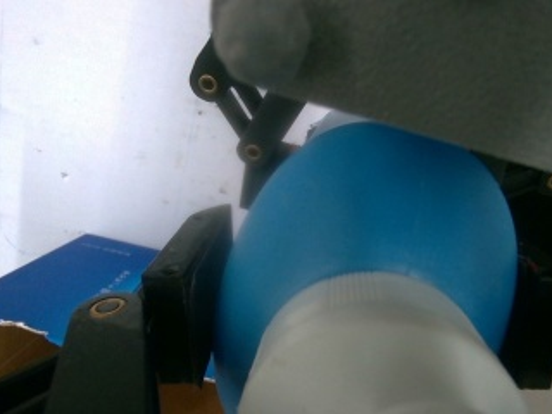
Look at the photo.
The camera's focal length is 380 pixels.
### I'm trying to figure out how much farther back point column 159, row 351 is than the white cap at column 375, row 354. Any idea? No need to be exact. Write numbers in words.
Three centimetres

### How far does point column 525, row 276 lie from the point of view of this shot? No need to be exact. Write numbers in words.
Seven centimetres

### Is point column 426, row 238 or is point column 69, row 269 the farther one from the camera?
Point column 69, row 269

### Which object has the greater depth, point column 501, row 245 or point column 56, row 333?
Point column 56, row 333

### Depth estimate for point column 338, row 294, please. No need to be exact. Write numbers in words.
Six centimetres

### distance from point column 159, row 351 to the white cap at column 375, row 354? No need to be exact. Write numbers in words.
Five centimetres

